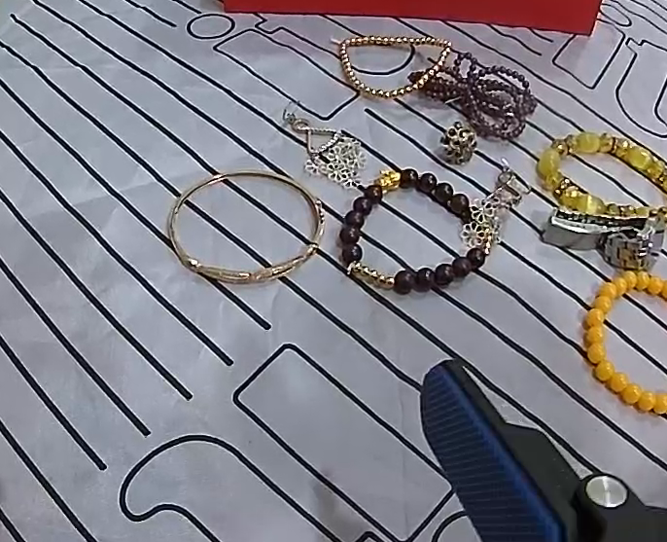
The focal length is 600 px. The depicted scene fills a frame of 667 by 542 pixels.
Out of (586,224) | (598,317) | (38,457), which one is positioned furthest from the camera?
(586,224)

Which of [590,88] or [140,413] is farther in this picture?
[590,88]

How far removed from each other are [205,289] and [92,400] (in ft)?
0.191

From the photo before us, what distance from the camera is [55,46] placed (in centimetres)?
28.0

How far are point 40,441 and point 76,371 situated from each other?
0.028 m

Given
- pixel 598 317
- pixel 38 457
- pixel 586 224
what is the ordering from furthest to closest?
pixel 586 224 → pixel 598 317 → pixel 38 457

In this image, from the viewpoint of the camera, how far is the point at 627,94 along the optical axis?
0.303 meters

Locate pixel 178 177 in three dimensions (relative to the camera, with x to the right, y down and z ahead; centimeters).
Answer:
(-6.5, -3.9, 24.3)

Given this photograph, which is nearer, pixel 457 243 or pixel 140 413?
pixel 140 413

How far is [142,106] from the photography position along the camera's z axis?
26.1cm

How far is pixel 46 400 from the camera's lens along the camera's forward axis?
7.25 inches

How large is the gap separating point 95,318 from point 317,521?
106 mm

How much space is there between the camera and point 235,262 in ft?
0.737

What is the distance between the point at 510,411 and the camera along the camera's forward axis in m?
0.202

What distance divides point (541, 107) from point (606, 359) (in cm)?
13.8

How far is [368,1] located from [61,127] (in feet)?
0.586

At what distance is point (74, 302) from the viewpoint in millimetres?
206

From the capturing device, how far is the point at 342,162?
25.5cm

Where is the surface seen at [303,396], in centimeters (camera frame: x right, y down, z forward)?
(-0.9, 4.2, 19.9)

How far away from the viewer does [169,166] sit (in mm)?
245

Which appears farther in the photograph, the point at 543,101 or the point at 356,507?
the point at 543,101

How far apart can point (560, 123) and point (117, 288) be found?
0.225 metres

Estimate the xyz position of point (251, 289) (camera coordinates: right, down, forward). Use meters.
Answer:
(-0.030, 0.007, 0.219)
